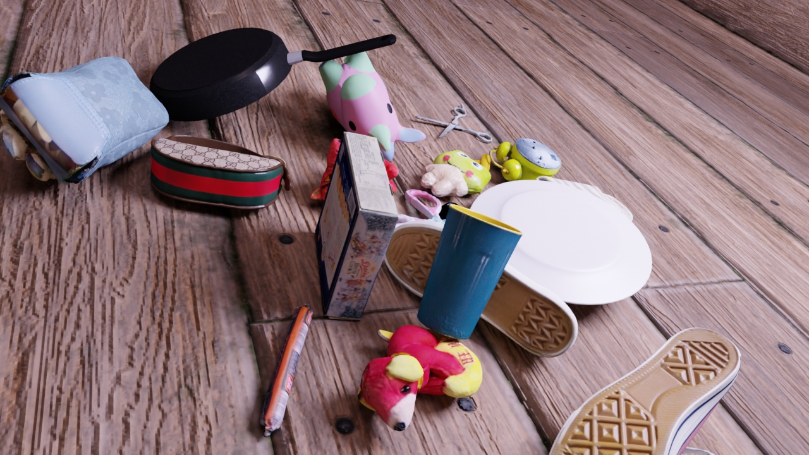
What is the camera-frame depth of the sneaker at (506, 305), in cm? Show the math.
Edge pixels: (391, 236), (570, 348)
Physical size across the view ≈ 24.0 cm
Size in pixels = √((570 − 391)² + (348 − 236)²) = 211 px
Focal length ≈ 580 px
Depth = focal length × physical size ÷ size in pixels = 580 × 24.0 ÷ 211 = 66.0 cm
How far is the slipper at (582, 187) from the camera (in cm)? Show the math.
Edge pixels: (539, 176), (633, 215)
Physical size across the view ≈ 15.1 cm
Size in pixels = √((633 − 539)² + (215 − 176)²) = 102 px
Depth = focal length × physical size ÷ size in pixels = 580 × 15.1 ÷ 102 = 85.9 cm
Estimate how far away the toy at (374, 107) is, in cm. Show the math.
Edge pixels: (323, 62), (393, 158)
Physical size across the view ≈ 18.1 cm
Size in pixels = √((393 − 323)² + (158 − 62)²) = 119 px
Depth = focal length × physical size ÷ size in pixels = 580 × 18.1 ÷ 119 = 88.2 cm
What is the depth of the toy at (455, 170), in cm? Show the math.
Edge pixels: (421, 177), (491, 175)
Physical size across the view ≈ 10.3 cm
Size in pixels = √((491 − 421)² + (177 − 175)²) = 70 px
Depth = focal length × physical size ÷ size in pixels = 580 × 10.3 ÷ 70 = 85.3 cm
